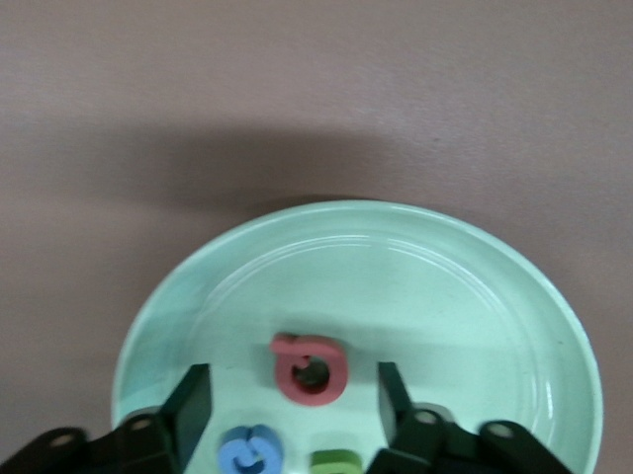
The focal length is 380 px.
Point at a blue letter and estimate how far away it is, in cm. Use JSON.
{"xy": [249, 453], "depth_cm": 17.8}
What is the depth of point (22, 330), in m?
0.18
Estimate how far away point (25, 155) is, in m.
0.16
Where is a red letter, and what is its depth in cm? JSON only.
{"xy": [309, 368], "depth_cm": 17.3}
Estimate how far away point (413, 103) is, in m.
0.15
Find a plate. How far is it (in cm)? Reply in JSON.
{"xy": [475, 268], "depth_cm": 15.3}
